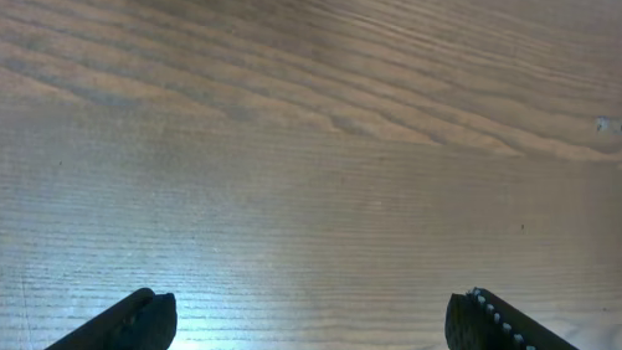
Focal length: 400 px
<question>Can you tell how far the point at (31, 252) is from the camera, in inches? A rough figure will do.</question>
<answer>Roughly 10 inches.</answer>
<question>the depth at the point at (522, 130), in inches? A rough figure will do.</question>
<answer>Roughly 15 inches.</answer>
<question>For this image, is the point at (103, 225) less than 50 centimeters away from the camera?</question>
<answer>Yes.</answer>
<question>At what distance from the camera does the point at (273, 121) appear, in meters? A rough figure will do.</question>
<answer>Roughly 0.30 meters.</answer>
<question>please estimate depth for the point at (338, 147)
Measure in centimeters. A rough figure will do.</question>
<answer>Roughly 32 centimeters.</answer>
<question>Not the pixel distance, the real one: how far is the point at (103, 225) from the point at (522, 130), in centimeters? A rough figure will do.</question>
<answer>Roughly 37 centimeters.</answer>
